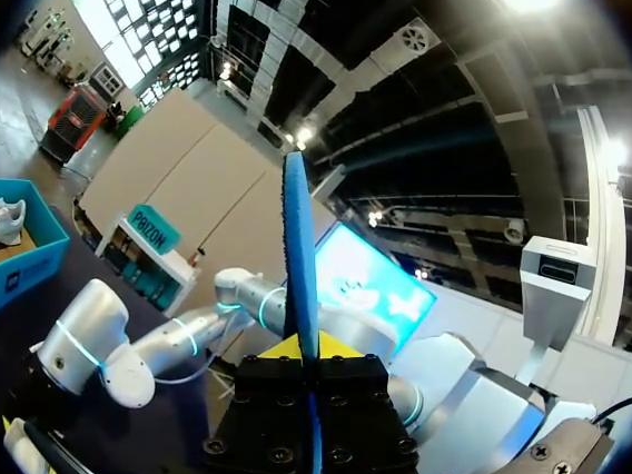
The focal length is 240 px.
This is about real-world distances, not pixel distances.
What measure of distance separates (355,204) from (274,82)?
16.969 ft

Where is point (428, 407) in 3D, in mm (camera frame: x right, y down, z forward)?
(237, 352, 351)

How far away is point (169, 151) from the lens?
1.87 m

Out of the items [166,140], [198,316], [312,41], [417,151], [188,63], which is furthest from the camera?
[188,63]

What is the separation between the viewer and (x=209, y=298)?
1.93 meters

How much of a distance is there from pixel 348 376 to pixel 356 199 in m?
8.64

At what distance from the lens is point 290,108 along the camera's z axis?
6.87 meters

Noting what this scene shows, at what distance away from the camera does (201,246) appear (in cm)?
192.0

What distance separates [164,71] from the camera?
5459 mm

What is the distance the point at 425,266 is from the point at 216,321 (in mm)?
8861

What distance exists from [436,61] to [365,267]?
4.49 meters

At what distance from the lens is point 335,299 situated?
183.3 centimetres

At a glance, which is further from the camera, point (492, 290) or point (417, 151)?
point (492, 290)

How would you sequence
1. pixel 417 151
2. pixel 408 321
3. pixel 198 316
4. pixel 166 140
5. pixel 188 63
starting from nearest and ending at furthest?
pixel 198 316, pixel 408 321, pixel 166 140, pixel 417 151, pixel 188 63

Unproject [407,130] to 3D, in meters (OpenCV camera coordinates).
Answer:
(2.271, -2.637, 5.096)

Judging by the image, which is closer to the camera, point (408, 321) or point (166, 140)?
point (408, 321)

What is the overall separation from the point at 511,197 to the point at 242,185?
5.71 meters

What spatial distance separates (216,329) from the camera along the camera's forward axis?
1.681ft

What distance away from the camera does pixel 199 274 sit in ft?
6.24

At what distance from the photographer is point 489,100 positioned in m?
3.09

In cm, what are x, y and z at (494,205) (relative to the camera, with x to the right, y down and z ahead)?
(447.0, -82.3, 461.8)

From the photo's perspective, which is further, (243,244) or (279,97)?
(279,97)

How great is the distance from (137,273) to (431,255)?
8269mm
